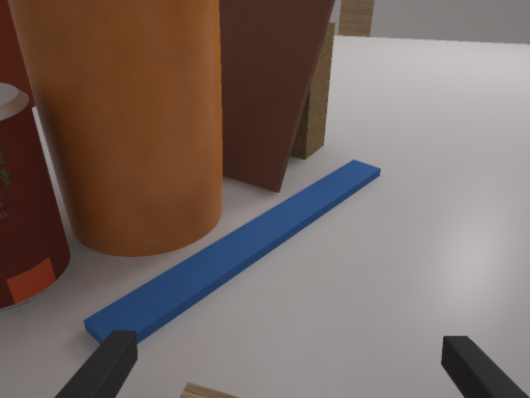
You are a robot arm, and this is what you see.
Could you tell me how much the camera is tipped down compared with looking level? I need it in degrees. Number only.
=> 30
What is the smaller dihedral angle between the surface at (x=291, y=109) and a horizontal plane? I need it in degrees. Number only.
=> 60
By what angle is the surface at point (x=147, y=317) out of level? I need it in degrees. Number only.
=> 1
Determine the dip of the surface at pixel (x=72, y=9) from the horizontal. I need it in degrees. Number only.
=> 90
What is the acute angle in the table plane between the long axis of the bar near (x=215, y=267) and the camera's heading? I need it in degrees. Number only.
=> 41
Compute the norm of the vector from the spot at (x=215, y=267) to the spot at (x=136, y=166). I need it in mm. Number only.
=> 77
